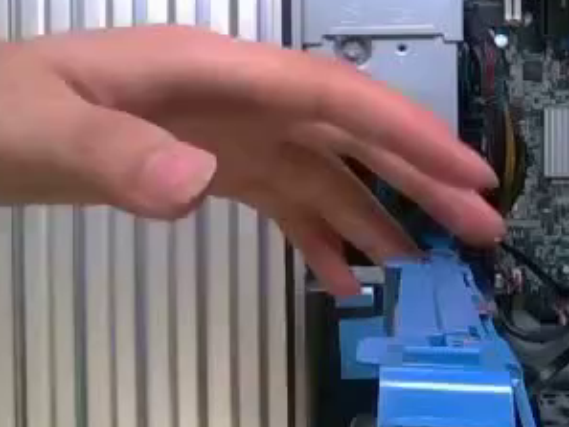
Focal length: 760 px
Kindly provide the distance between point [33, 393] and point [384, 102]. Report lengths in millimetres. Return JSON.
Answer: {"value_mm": 368}
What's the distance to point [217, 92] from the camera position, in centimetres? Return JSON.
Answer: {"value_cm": 22.7}
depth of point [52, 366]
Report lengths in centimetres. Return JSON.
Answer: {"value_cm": 50.4}
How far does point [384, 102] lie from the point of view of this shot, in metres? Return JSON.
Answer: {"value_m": 0.223}
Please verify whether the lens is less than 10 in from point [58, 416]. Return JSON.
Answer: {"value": false}
